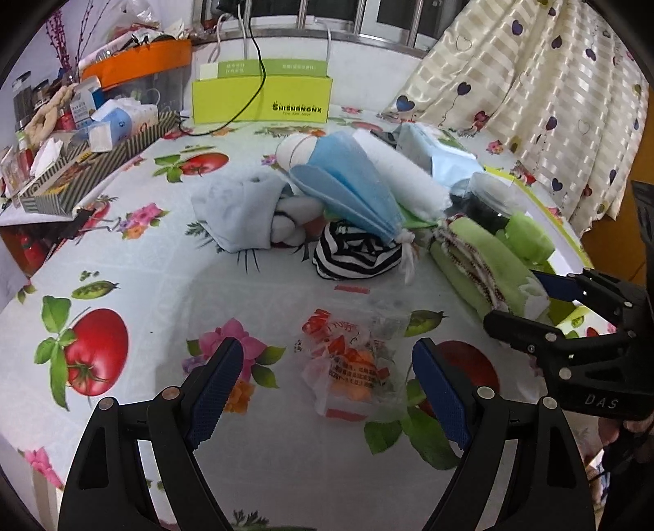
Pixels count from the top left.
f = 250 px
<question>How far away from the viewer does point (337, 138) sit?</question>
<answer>15.2 cm</answer>
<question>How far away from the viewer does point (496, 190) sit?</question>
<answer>20.0 cm</answer>
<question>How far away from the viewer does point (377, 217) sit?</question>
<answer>15.4 cm</answer>
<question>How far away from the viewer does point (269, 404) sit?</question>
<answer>11.5 cm</answer>
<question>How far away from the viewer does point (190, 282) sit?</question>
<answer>15.7 cm</answer>
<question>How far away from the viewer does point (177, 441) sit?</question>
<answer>4.8 cm</answer>
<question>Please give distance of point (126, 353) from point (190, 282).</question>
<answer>6.8 cm</answer>
